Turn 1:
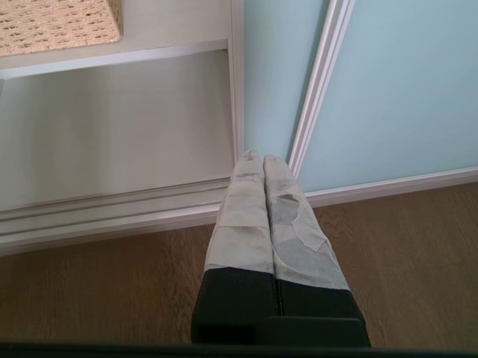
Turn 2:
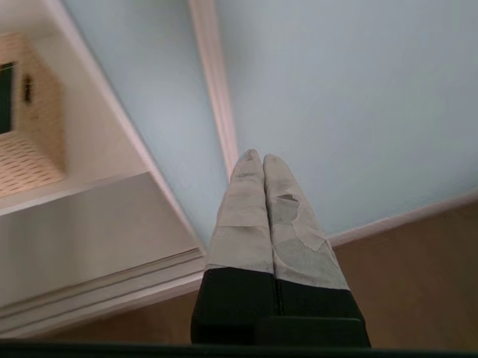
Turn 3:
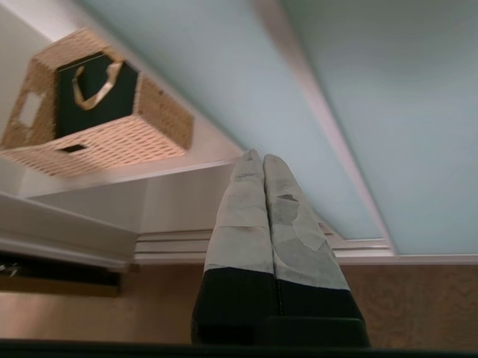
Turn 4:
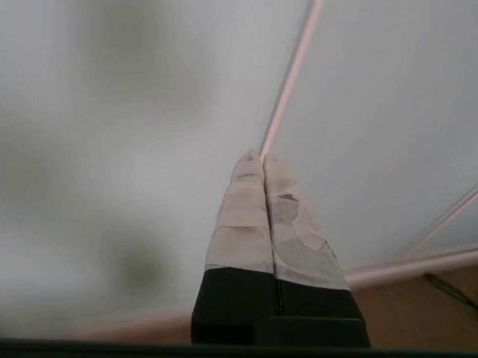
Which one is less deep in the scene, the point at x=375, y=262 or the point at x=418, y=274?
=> The point at x=375, y=262.
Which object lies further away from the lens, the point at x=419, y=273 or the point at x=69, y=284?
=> The point at x=419, y=273.
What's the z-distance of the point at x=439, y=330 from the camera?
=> Approximately 112.4 cm.
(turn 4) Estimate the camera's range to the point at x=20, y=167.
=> Approximately 37.6 cm.
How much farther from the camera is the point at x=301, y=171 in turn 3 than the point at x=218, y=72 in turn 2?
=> 7.8 cm.
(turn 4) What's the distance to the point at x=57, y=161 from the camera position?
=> Approximately 38.5 cm.
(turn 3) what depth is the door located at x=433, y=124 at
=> Approximately 23.9 cm.
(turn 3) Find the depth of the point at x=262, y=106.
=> Approximately 27.5 cm.
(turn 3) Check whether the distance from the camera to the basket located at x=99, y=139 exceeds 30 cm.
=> Yes.
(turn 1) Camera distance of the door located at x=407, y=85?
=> Approximately 52.6 cm.
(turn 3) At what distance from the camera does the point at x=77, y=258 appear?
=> Approximately 100.2 cm.
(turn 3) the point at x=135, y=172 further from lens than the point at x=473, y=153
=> Yes.
